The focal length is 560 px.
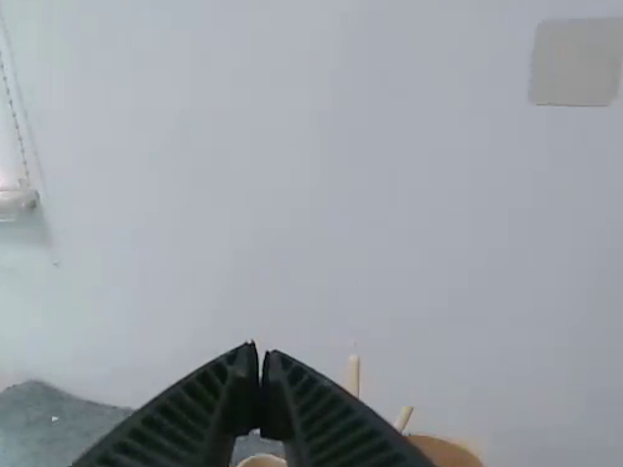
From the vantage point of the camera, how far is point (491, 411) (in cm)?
51.2

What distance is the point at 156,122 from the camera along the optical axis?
56.5 centimetres

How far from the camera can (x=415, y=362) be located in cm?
52.7

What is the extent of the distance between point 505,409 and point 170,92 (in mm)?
433

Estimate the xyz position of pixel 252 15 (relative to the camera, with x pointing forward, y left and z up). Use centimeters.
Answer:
(48.8, 5.1, 18.8)

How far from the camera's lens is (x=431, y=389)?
53.0 cm

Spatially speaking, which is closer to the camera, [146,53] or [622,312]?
[622,312]

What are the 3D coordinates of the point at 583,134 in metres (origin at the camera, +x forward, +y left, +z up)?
(0.411, -0.196, 0.071)

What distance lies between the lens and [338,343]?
0.556m

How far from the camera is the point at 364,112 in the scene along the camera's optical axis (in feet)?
1.550

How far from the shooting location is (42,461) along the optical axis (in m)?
0.572

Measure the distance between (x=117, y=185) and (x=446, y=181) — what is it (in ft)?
1.173

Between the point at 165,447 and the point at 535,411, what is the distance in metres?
0.477

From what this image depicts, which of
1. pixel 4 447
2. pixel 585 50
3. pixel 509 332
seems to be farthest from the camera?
pixel 4 447

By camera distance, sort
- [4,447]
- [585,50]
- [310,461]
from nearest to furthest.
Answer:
[310,461], [585,50], [4,447]

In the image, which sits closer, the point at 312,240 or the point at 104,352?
the point at 312,240

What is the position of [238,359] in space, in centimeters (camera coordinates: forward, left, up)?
(11.9, 1.6, -2.7)

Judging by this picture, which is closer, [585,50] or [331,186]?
[585,50]

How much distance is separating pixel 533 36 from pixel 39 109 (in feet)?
1.677

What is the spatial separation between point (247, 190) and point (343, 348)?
0.184 meters

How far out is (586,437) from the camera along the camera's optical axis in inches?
18.98

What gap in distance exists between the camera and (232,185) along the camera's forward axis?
55.1 cm

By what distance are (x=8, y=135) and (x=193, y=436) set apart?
0.672 metres
